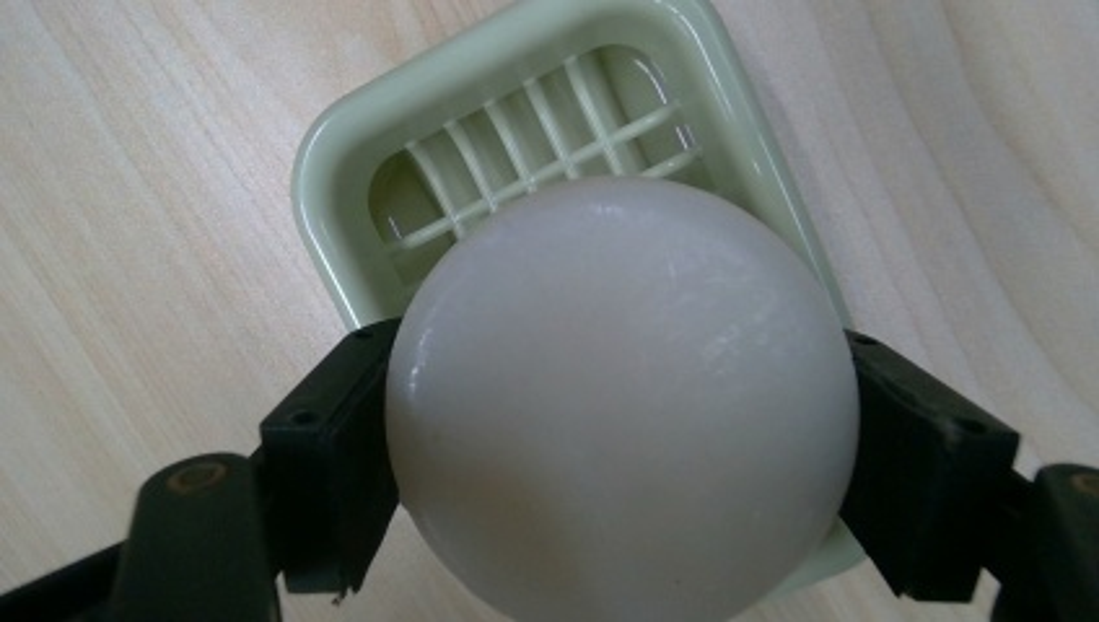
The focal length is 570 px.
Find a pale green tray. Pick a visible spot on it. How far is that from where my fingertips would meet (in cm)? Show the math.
Where the fingertips would meet: at (593, 343), depth: about 11.2 cm
Pale green tray: at (338, 143), depth: about 10.2 cm
Forward = object depth - fingertip depth = 10.2 - 11.2 = -1.0 cm
Right of the fingertips: about -4.7 cm
Down from the fingertips: about -3.7 cm
Distance = sqrt(forward^2 + right^2 + down^2) = sqrt((-1.0)^2 + (-4.7)^2 + (-3.7)^2) = 6.1 cm
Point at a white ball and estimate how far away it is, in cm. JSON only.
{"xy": [623, 400], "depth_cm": 7.2}
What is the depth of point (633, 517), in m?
0.07
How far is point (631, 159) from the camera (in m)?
0.12
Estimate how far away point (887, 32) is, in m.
0.12
